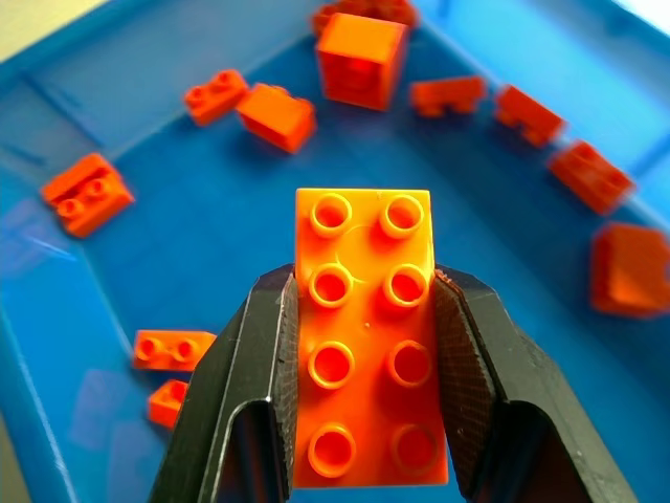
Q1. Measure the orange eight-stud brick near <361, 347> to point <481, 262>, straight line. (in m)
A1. approx. 0.094 metres

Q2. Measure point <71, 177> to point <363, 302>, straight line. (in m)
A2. approx. 0.167 metres

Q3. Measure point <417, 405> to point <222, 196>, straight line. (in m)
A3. approx. 0.138 metres

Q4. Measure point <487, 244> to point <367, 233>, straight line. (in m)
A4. approx. 0.088 metres

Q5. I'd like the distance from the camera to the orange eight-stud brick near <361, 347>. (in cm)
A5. approx. 8.7 centimetres

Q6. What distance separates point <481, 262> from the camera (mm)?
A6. approx. 163 millimetres

